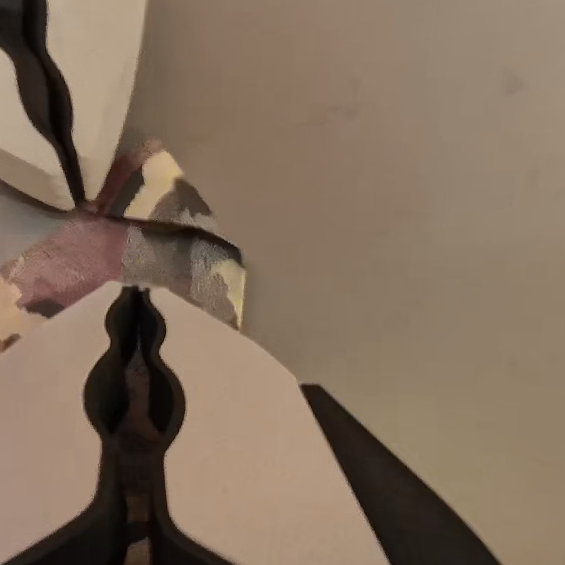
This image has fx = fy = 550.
I want to know how far pixel (498, 180) is from the camera. [inches]
7.0

Depth reading at pixel (45, 138) (inches)?
4.7

Which has the lower depth value, pixel (3, 299) or pixel (379, 503)?
pixel (379, 503)

i need the depth for pixel (319, 337)
[inches]
6.1

What's the 3D distance pixel (319, 337) to pixel (498, 180) (inches)?
2.6

Say the depth of pixel (238, 527). [inches]
2.7

